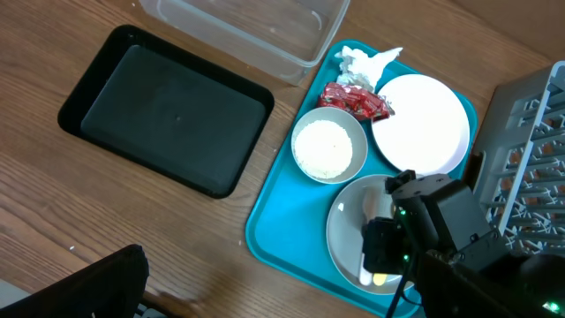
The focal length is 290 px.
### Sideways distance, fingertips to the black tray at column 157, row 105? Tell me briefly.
Estimate: 20.2 centimetres left.

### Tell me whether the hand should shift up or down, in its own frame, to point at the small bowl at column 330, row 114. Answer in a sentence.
You'd move down.

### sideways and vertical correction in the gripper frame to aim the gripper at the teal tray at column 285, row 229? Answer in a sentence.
The gripper should go 0.4 centimetres right and 22.4 centimetres down.

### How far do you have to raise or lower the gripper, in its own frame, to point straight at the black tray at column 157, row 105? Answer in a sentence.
Go 5.1 centimetres down.

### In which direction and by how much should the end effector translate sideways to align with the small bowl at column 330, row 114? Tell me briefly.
Around 7.5 centimetres right.

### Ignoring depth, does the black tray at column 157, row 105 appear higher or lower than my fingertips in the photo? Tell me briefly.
The black tray at column 157, row 105 is higher in the photo.

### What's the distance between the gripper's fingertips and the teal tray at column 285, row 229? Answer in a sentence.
It measures 36.3 centimetres.

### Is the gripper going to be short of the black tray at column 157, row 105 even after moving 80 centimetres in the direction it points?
No

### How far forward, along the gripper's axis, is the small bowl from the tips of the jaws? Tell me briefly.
37.4 centimetres along the approach axis.

